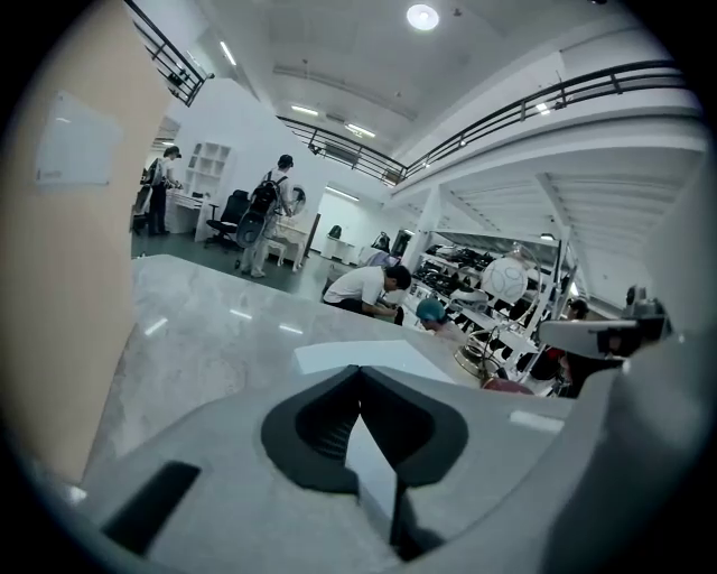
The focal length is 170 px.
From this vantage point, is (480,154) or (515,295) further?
(480,154)

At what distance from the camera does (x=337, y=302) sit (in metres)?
1.534

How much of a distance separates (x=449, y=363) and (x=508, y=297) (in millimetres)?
263

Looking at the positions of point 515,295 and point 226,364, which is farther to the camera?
point 515,295

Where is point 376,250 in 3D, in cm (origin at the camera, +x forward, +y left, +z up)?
(190.5, -21.2, 35.9)

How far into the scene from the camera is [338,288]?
153.2 centimetres

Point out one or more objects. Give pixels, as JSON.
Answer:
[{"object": "pink box", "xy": [67, 224]}, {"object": "white book", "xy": [359, 353]}]

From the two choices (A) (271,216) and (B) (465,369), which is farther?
(A) (271,216)

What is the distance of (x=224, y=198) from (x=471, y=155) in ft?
14.268

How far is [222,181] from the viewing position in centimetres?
248.6

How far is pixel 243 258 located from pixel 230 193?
183.3 centimetres

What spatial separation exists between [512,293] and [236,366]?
632 mm

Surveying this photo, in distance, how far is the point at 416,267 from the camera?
2826mm

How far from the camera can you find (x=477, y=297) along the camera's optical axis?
64.97 inches

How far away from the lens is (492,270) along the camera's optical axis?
41.2cm

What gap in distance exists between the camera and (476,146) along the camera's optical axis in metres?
1.570

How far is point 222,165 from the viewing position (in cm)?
239.1

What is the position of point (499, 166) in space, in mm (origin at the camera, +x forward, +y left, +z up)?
(1352, -1587, 1305)
